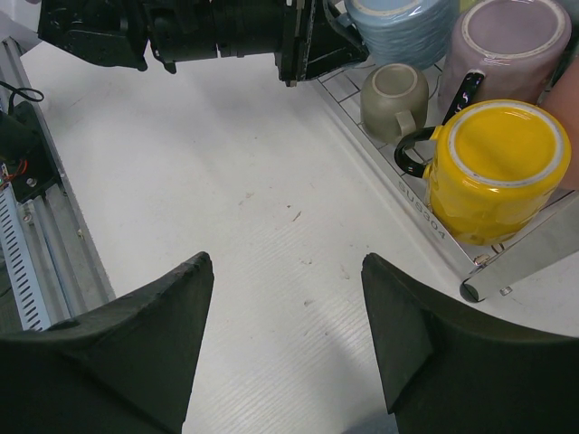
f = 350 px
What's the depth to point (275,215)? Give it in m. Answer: 0.410 m
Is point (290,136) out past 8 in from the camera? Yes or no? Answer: yes
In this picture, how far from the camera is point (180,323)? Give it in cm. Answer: 10.6 cm
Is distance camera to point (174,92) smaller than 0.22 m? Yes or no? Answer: no
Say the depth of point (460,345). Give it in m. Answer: 0.066 m
